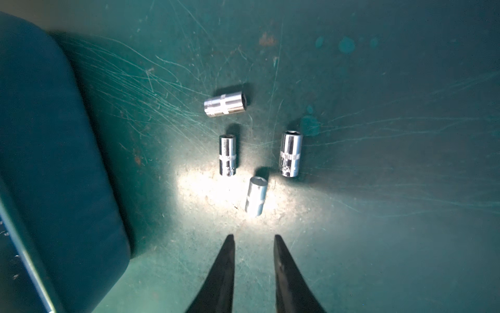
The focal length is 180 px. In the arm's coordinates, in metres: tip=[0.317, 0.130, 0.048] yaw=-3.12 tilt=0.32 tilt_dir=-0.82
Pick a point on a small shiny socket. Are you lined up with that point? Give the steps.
Small shiny socket: pixel (257, 187)
Spot straight below the gripper: (259, 217)
Error right in the picture ≈ -0.001 m
Error up in the picture ≈ 0.022 m
Picture right, in the arm's axes = (cos(yaw), sin(yaw)) = (cos(-3.12), sin(-3.12)) = (-1.000, -0.022)
Picture up, in the arm's axes = (-sin(yaw), cos(yaw)) = (0.022, -1.000)
Move = error right × picture right + error up × picture up = -0.001 × (-1.000, -0.022) + 0.022 × (0.022, -1.000) = (0.001, -0.022) m
New position = tip + move = (0.317, 0.130) + (0.001, -0.022) = (0.318, 0.108) m
Distance to move = √(0.001² + (-0.022)²) = 0.022 m
Lined up (within 0.02 m)? 0.022 ≥ 0.02, so no
